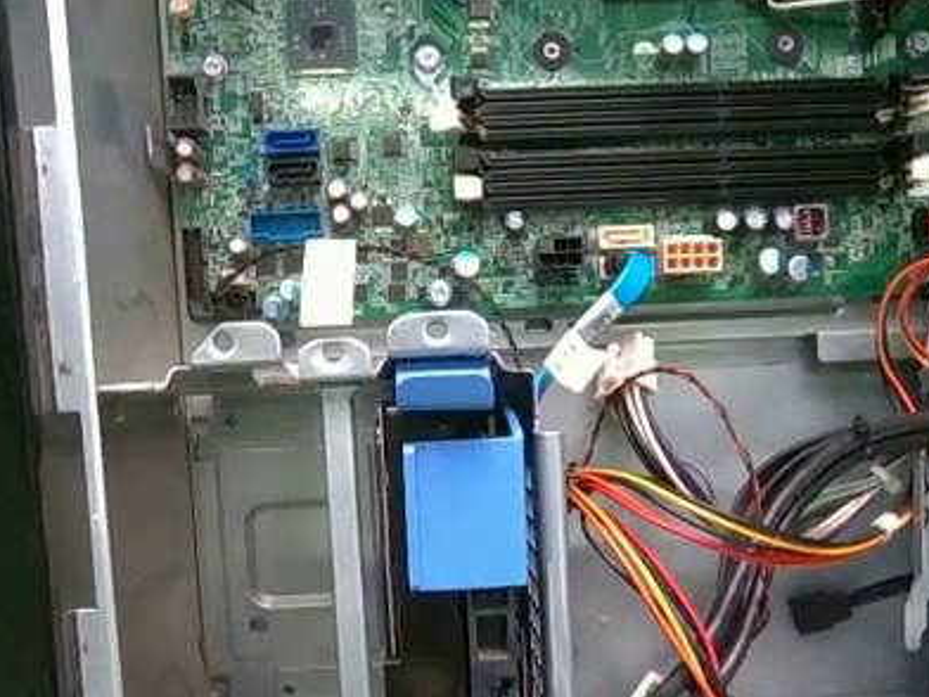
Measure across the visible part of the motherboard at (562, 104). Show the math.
Physical size: about 23.1 cm
Edge pixels: (169, 104), (925, 104)
Size in pixels = 925 - 169 = 756 px
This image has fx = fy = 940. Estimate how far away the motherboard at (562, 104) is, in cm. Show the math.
Depth = focal length * physical size / size in pixels = 940 * 23.1 / 756 = 28.7 cm
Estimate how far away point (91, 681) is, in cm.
15.2
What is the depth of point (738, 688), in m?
0.330
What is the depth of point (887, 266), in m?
0.305
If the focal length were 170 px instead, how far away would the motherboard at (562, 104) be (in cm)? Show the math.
Depth = focal length * physical size / size in pixels = 170 * 23.1 / 756 = 5.2 cm
